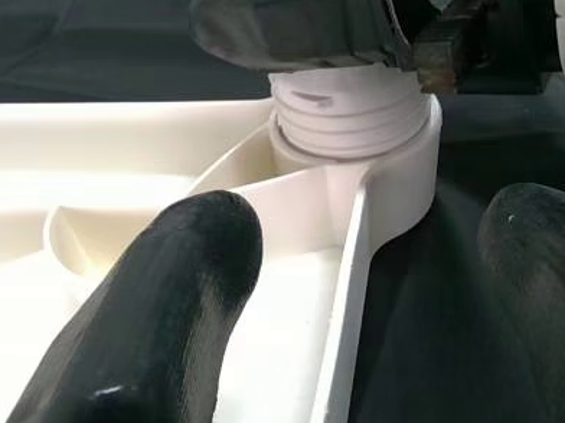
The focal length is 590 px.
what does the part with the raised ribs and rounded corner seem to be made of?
moulded plastic
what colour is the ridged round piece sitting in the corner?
it's white.
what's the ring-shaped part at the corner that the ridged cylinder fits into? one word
socket
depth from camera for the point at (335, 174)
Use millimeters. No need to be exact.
Roughly 167 mm
